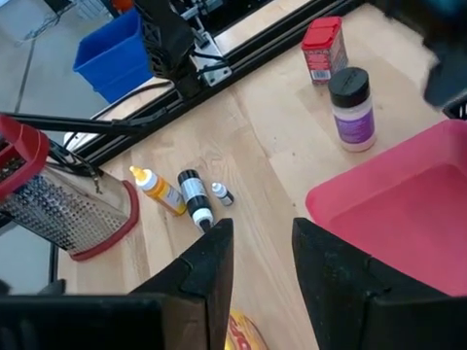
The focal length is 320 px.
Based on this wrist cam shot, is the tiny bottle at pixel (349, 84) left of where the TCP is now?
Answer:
no
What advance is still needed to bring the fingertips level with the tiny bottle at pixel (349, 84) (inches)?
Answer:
10.6
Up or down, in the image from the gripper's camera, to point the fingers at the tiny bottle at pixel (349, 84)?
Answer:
up
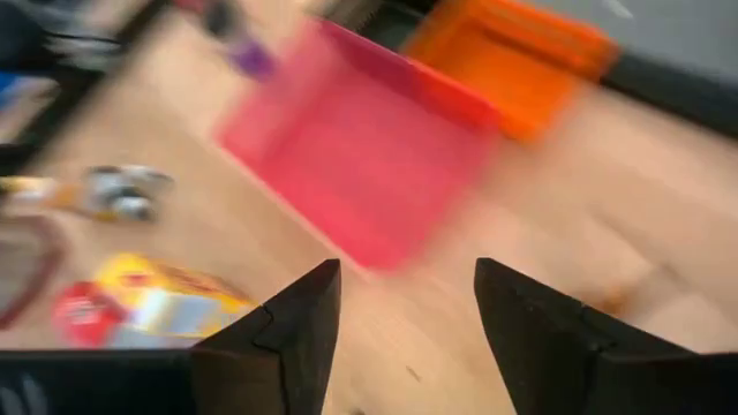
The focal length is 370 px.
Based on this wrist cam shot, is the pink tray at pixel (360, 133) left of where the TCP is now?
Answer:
yes
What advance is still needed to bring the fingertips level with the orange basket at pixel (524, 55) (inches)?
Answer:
13.1
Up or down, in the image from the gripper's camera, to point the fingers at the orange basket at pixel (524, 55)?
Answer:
up
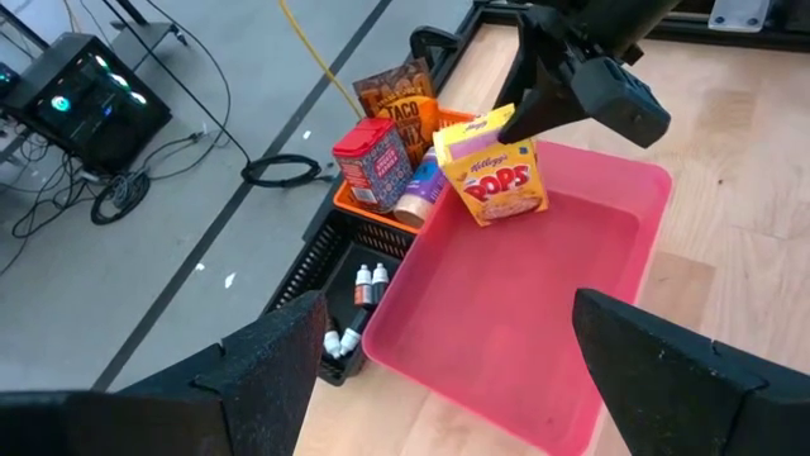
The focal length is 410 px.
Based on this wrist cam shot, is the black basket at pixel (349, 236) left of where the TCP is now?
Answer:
yes
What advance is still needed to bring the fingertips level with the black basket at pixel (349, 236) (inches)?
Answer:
13.1
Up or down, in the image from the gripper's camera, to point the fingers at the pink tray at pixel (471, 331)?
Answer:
down
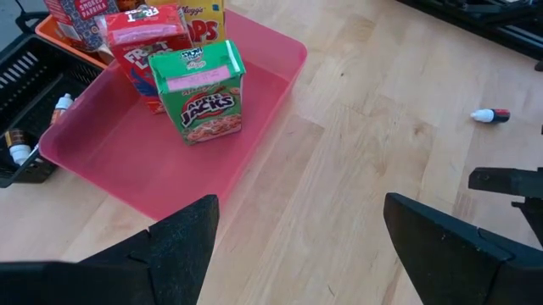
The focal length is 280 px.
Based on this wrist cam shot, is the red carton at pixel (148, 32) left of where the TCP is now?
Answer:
yes
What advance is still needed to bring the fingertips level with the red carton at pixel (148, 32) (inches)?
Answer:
6.7
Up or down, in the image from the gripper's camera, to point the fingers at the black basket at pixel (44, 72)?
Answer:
up
